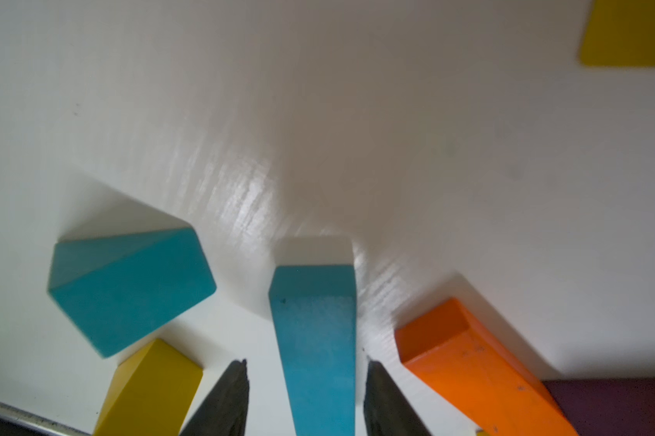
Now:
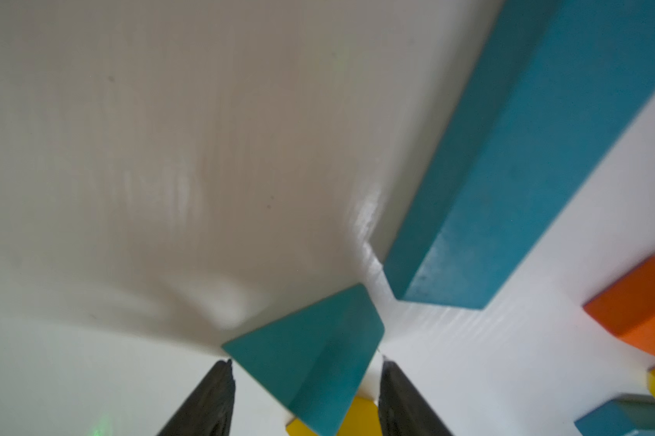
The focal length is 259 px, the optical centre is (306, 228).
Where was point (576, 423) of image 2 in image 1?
out of view
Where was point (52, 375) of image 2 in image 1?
out of view
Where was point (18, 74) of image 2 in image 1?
out of view
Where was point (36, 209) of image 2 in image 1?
out of view
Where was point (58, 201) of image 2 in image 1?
out of view
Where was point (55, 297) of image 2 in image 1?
out of view
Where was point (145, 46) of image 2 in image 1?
out of view
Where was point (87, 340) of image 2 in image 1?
out of view
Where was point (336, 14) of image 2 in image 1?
out of view
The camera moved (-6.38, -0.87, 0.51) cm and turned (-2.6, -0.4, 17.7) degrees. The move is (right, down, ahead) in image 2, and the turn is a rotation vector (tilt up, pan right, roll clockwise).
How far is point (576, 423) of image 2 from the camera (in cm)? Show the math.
In image 1: out of view, so can't triangulate
Estimated depth: about 16.4 cm
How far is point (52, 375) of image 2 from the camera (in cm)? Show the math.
In image 1: out of view, so can't triangulate
Estimated depth: about 10.1 cm
